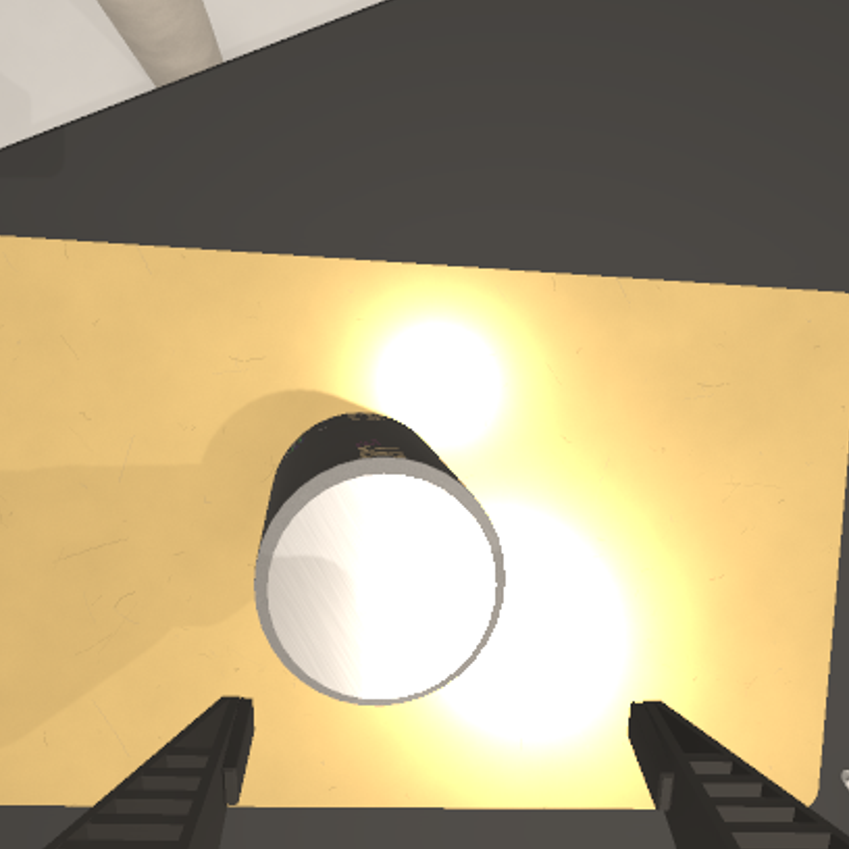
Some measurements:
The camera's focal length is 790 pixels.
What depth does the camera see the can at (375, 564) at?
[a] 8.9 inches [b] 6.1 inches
a
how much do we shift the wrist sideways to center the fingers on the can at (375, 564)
Left: 0.5 inches.
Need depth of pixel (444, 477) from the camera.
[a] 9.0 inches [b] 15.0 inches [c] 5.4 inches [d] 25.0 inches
a
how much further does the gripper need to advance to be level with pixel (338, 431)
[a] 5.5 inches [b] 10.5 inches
a
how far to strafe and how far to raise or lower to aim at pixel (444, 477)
Right: 0.2 inches and up: 0.4 inches.
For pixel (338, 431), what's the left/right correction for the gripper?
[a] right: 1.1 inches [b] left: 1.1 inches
b
